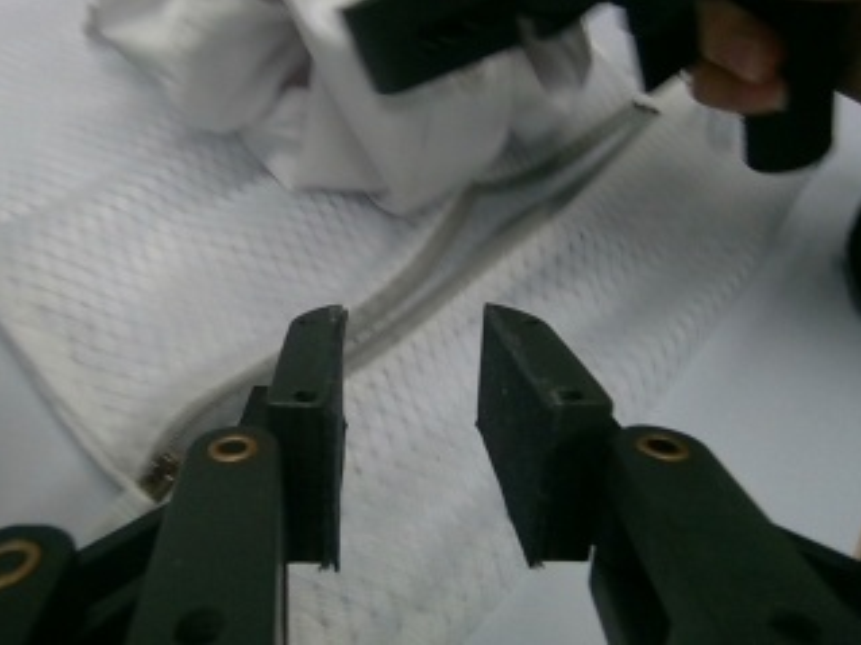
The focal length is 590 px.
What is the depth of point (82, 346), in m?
0.17
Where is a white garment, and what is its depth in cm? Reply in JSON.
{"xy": [252, 58], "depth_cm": 19.7}
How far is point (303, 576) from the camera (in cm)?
13.6
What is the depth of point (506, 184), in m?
0.22
